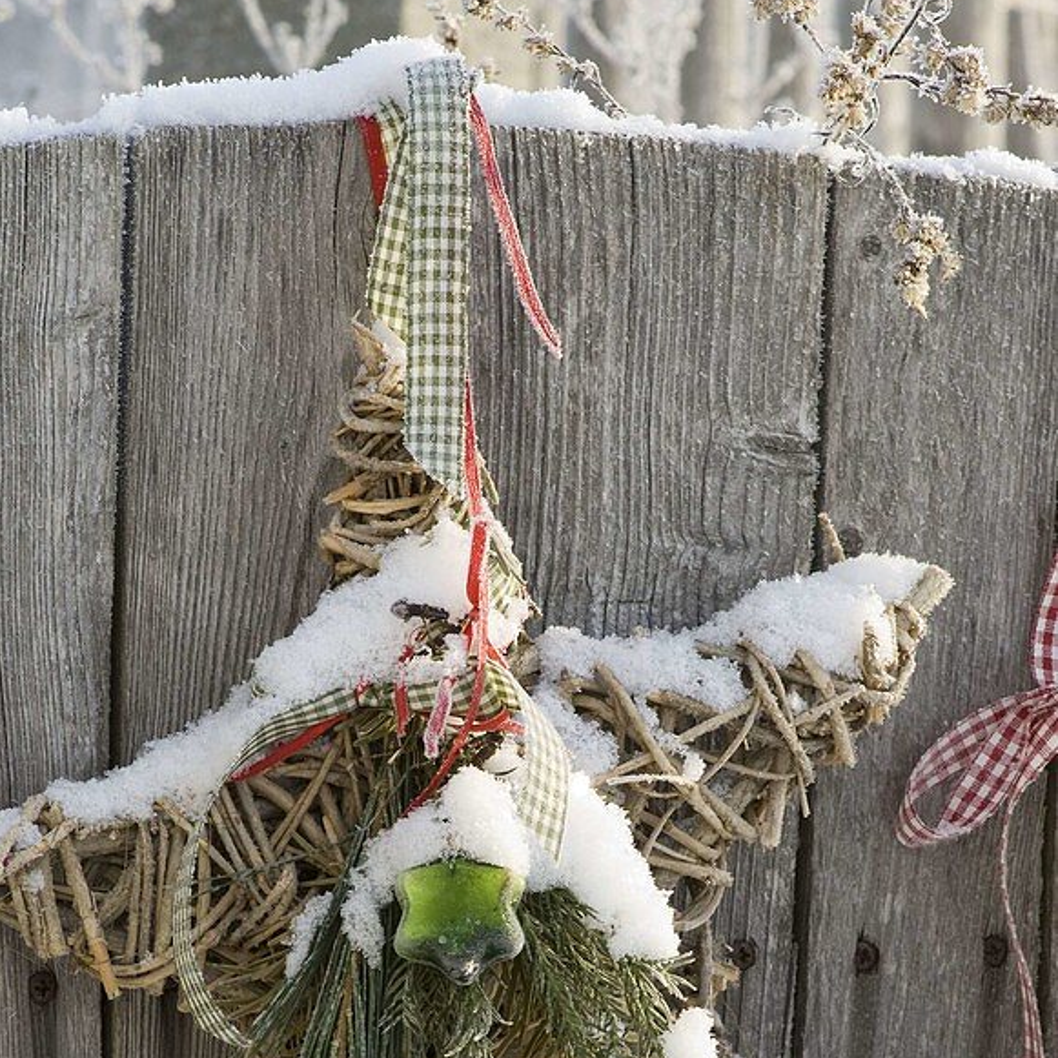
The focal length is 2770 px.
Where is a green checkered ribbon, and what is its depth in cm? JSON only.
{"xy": [430, 261], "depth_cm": 96.9}
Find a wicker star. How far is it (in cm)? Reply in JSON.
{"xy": [305, 856], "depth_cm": 101.3}
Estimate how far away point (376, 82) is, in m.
1.021
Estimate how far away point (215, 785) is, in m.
1.013
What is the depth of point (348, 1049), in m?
0.975
